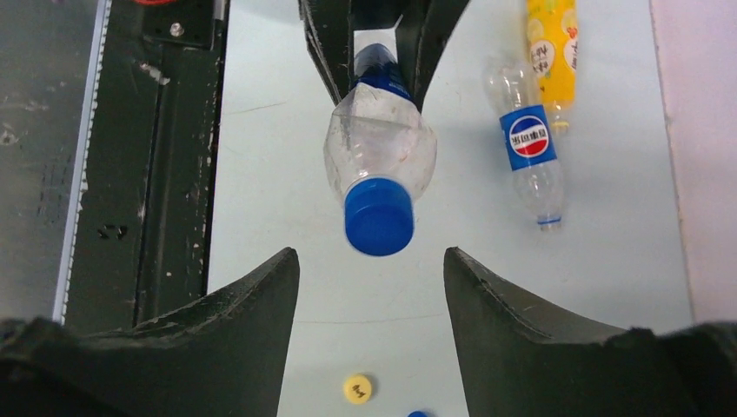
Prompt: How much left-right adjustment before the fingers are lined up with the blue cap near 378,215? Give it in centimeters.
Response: 0.4 cm to the right

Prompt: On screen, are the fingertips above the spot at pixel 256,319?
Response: yes

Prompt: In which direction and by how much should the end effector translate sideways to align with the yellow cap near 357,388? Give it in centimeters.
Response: 1.5 cm to the left

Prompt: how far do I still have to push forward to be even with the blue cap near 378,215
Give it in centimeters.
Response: 1.3 cm

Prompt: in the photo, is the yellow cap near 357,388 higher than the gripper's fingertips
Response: no

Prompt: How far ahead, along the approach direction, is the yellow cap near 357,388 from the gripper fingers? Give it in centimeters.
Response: 2.7 cm

